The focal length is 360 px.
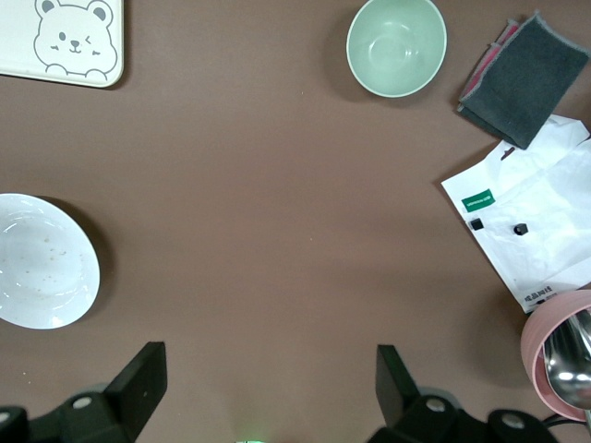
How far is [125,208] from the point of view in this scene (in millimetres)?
549

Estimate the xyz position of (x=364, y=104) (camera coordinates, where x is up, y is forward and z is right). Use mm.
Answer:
(165, 497, 93)

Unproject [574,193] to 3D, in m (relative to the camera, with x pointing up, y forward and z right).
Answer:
(0.043, 0.513, 0.401)

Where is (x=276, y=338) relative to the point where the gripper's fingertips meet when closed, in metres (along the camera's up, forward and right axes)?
(-0.133, 0.434, -0.025)

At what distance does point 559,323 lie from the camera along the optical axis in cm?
47.9

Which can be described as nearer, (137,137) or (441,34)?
(441,34)

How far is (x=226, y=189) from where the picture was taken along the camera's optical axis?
21.07 inches

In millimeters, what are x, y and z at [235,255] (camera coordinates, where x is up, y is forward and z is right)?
(-50, 562, -99)

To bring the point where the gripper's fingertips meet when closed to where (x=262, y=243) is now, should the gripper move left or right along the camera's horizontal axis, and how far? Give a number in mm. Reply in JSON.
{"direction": "left", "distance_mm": 44}

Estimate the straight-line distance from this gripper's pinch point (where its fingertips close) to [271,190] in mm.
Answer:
386

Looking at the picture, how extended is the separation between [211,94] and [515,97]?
41.3 cm

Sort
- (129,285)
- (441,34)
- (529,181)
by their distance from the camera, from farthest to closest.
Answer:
(129,285) → (529,181) → (441,34)

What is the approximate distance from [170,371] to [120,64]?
0.499 m

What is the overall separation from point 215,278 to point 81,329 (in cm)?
25.8

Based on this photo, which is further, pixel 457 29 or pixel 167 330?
pixel 167 330

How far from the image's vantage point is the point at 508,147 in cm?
50.0

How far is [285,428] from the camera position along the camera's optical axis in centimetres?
64.7

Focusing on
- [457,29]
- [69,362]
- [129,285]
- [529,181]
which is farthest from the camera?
[69,362]

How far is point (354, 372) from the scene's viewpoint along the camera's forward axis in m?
0.610

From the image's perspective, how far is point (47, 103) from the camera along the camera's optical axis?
1.681ft

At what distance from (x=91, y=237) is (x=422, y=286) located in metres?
0.530

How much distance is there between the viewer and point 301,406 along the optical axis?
0.633 meters

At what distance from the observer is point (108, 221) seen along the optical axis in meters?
0.555

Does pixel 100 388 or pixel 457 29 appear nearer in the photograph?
pixel 457 29

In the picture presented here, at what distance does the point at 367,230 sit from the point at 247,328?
25.5 cm

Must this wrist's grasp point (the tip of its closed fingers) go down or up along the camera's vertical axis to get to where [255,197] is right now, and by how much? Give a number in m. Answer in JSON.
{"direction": "up", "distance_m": 0.099}

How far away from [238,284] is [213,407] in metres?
0.249
